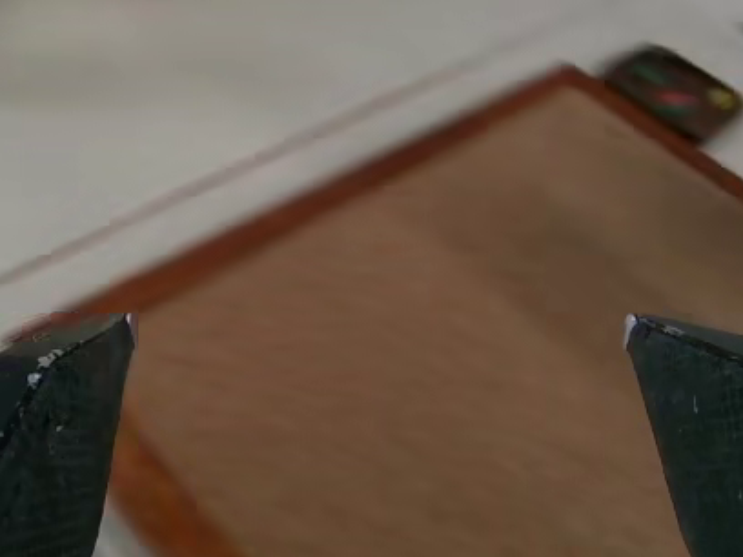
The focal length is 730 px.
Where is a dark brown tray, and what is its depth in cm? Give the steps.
Pixel: (669, 88)
Edge pixels: (620, 59), (727, 125)
Apparent size = sqrt((727 - 620)^2 + (125 - 59)^2) = 126 px
Actual size ≈ 8.1 cm
Distance from the camera = focal length * actual size / apparent size = 730 * 8.1 / 126 = 46.9 cm
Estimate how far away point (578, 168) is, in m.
0.403
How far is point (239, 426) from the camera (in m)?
0.266
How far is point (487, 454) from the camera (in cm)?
27.6
